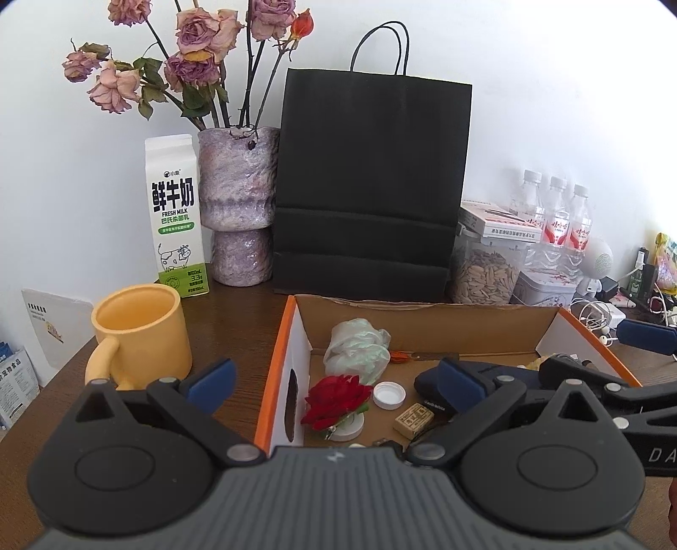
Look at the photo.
Camera distance of the spot at 442,299 (centimeters)? Digits only. 46.6
What's the distance from my viewpoint to the spot at 453,344 (centimeters)? Digits only. 33.6
How far does the spot at 559,212 lie from the point of view of this shot (centimeters)? Digits only. 45.5
Using depth, how far is the spot at 442,299 from the spot at 181,430 (centimeters)? Digits only. 44.7
How far does the spot at 181,430 lie from the point of view of this shot (centimeters)? Digits only. 6.7
Could you estimate how far the spot at 295,335 is from the camera (centimeters)? Digits only. 28.2
Give the depth of the spot at 124,203 relative to the camera. Measure in centimeters. Digits only. 54.0
Tell me the distance between the camera and the spot at 327,163. Measure in centimeters. Digits only. 40.0
